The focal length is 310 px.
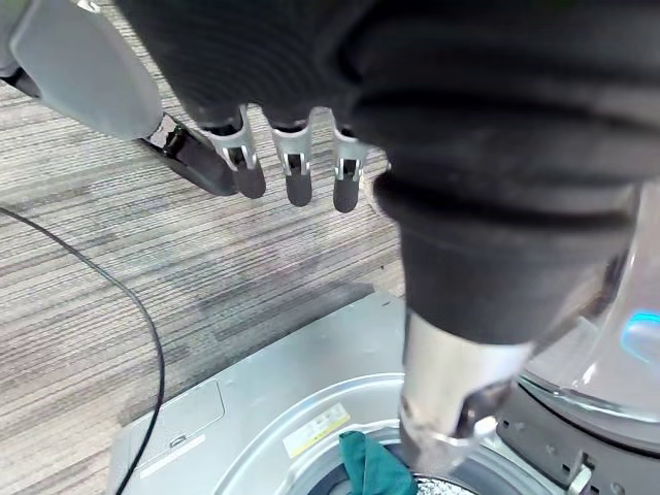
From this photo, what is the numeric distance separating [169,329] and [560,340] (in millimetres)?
512

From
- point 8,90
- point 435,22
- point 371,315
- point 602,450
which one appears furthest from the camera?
point 371,315

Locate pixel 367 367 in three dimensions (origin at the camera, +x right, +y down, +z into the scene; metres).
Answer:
(0.044, 0.166, 0.470)

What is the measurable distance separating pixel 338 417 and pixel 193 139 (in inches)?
16.37

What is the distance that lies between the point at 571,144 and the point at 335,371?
48.0 centimetres

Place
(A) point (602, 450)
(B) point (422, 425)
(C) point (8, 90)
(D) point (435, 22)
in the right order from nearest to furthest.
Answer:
(D) point (435, 22)
(B) point (422, 425)
(A) point (602, 450)
(C) point (8, 90)

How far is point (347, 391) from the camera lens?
44.0 cm

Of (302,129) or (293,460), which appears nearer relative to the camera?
(302,129)

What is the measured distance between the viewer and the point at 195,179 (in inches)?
17.73

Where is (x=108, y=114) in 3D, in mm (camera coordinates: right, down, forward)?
(-148, -92, 201)

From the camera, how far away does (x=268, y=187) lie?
514 millimetres

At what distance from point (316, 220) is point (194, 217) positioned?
201 mm

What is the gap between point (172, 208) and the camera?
46.3 centimetres

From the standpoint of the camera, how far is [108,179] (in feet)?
1.378

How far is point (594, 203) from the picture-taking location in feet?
0.151

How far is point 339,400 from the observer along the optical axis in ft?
1.408

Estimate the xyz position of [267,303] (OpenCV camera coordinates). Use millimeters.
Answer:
(-129, 84, 565)

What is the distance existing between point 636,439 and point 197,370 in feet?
1.819

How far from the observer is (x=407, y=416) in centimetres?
8.9

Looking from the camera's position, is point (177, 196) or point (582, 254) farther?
point (177, 196)

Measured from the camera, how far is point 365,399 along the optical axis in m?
0.423

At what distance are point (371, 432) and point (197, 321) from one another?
32.0 centimetres

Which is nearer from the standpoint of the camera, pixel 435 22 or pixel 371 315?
pixel 435 22
